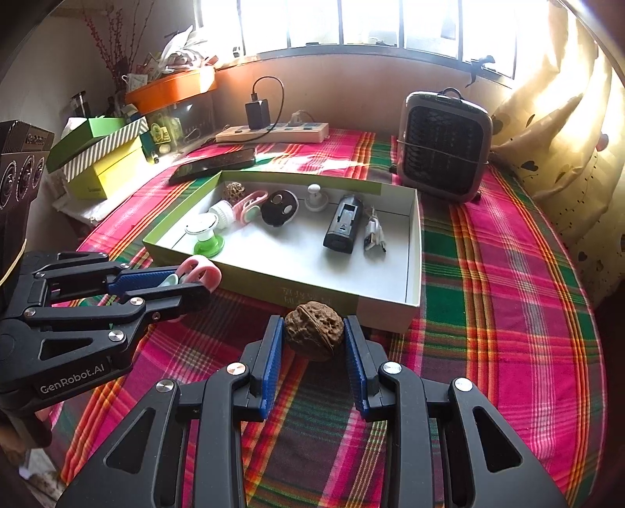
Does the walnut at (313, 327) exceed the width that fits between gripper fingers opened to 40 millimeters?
No
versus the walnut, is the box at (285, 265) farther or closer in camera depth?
Farther
